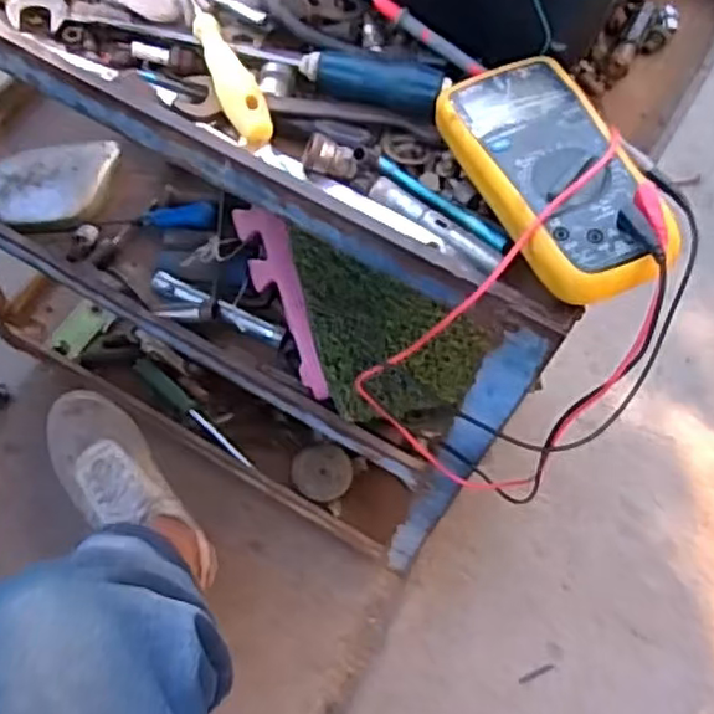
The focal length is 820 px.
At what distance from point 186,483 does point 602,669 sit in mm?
604

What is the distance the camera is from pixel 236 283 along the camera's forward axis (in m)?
0.840

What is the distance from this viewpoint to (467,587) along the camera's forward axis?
110.1cm

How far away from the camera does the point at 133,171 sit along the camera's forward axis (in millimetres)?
924

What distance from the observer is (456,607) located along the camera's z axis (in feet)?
3.551

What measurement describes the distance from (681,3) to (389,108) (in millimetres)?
270

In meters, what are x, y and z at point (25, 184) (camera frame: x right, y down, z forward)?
(-0.339, -0.173, 0.843)

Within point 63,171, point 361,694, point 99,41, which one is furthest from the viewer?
point 361,694

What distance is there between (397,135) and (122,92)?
7.23 inches

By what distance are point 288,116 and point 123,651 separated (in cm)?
35.3

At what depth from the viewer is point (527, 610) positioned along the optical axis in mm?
1082

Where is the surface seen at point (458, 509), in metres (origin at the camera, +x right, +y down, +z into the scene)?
(0.144, 0.222, 1.172)

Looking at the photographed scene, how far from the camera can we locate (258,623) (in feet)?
3.425

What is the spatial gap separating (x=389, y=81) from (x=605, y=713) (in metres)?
0.841

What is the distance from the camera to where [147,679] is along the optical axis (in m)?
0.452

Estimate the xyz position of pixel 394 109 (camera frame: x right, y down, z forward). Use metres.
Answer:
(0.024, -0.164, 0.561)

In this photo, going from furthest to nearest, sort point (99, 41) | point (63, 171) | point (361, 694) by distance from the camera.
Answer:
point (361, 694) → point (63, 171) → point (99, 41)

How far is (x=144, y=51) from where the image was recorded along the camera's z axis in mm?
577

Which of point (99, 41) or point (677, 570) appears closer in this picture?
point (99, 41)

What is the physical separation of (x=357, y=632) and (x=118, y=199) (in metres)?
0.608

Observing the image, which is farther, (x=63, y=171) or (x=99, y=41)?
(x=63, y=171)

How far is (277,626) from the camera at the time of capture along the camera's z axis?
1.045m
